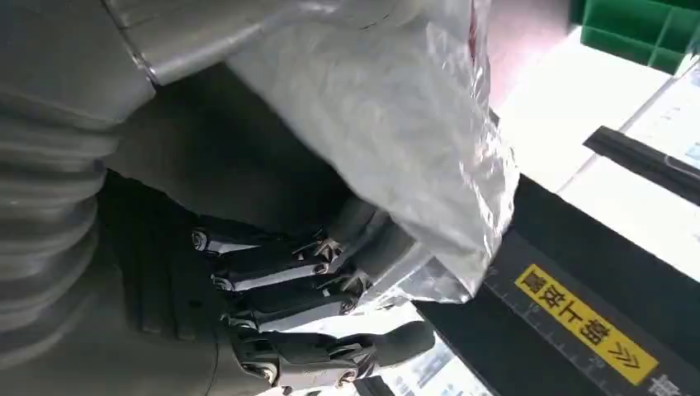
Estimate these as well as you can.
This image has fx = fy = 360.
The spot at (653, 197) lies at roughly 259 centimeters from the camera.
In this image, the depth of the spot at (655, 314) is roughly 24 centimeters.
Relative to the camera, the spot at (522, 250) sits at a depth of 29 centimeters.
